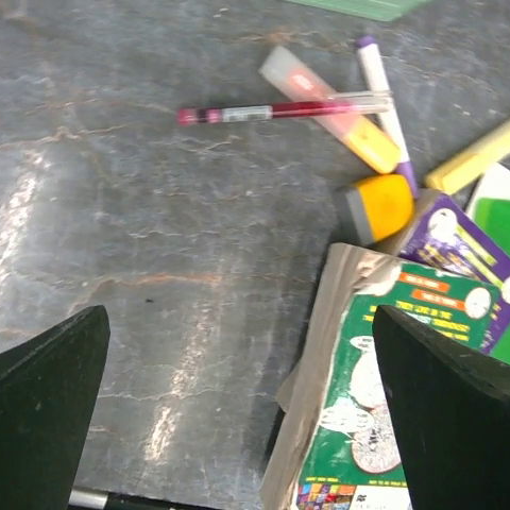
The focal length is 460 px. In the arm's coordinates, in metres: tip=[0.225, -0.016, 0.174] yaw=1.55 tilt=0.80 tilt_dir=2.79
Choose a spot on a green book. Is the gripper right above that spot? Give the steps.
Green book: pixel (368, 424)
Where the gripper would land: (162, 253)
Error right in the image ≈ 0.130 m
Error up in the image ≈ -0.120 m
Image right, in the arm's axes = (cos(yaw), sin(yaw)) = (cos(1.55), sin(1.55)) = (0.021, 1.000)
Image up, in the arm's axes = (-sin(yaw), cos(yaw)) = (-1.000, 0.021)
Move = error right × image right + error up × image up = 0.130 × (0.021, 1.000) + (-0.120) × (-1.000, 0.021) = (0.123, 0.127) m
New position = tip + move = (0.225, -0.016) + (0.123, 0.127) = (0.348, 0.111) m
Distance to move = √(0.123² + 0.127²) = 0.177 m
Lined up (within 0.02 m)? 0.177 ≥ 0.02, so no
